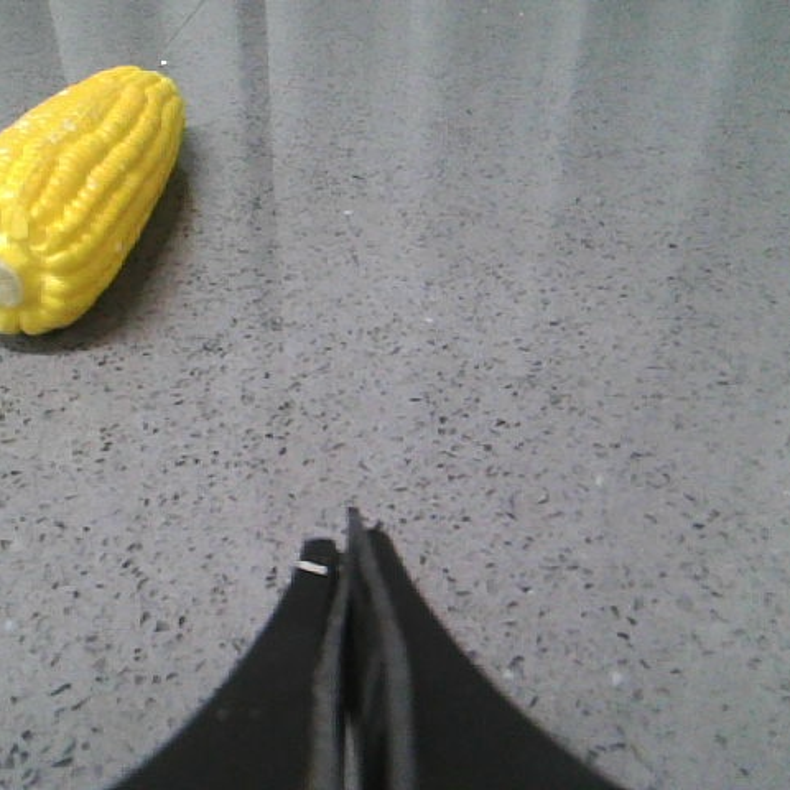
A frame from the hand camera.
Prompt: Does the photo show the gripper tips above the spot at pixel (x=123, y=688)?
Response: yes

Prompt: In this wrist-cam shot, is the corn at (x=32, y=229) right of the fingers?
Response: no

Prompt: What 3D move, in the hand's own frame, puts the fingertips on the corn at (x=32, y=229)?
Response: left: 8.5 centimeters; up: 3.1 centimeters; forward: 11.8 centimeters

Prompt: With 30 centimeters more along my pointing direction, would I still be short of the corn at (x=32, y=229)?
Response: no

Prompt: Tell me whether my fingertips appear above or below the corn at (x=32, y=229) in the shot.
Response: below

